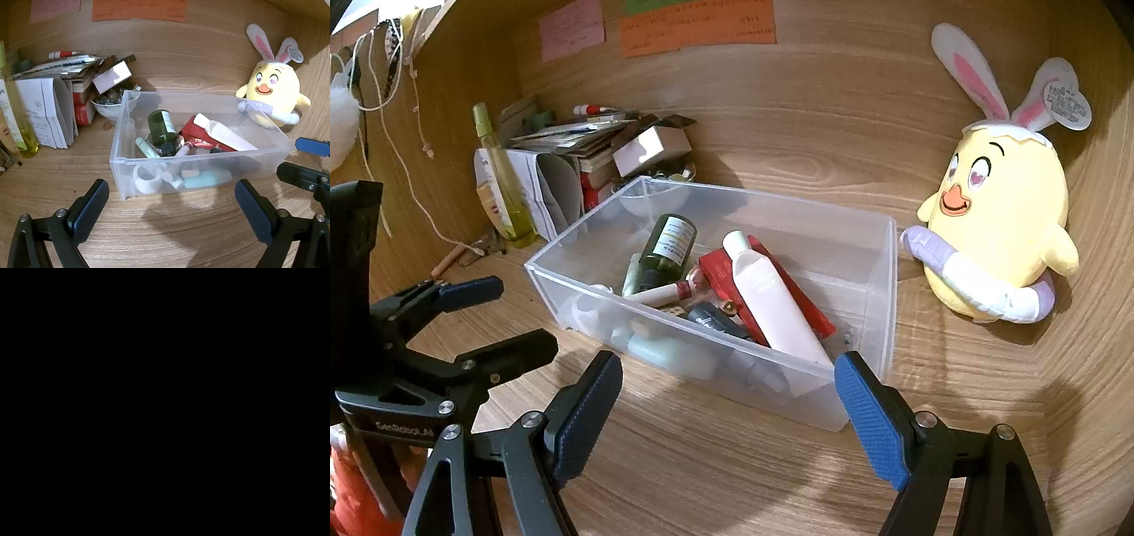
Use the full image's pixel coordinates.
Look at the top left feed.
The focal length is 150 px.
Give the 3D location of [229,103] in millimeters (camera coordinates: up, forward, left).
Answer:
(64, 294, -132)

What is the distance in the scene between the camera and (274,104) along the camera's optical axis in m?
0.276

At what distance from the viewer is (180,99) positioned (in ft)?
0.902

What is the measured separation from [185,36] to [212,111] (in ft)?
0.609

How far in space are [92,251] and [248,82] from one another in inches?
20.37

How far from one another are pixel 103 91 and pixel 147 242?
0.852ft

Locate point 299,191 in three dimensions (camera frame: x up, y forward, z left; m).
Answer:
(-0.106, 0.188, -0.248)

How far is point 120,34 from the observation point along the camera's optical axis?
0.275 metres

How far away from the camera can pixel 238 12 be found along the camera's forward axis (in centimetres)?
26.3

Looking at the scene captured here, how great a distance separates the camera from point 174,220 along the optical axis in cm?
16.3

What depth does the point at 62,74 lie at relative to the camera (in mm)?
182

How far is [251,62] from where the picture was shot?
357 mm

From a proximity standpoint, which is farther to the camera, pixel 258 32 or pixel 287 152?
pixel 258 32

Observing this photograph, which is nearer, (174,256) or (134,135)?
(174,256)

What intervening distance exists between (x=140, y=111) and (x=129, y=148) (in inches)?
3.47

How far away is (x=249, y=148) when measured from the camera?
0.224 m

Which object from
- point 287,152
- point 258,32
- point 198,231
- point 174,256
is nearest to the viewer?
point 174,256

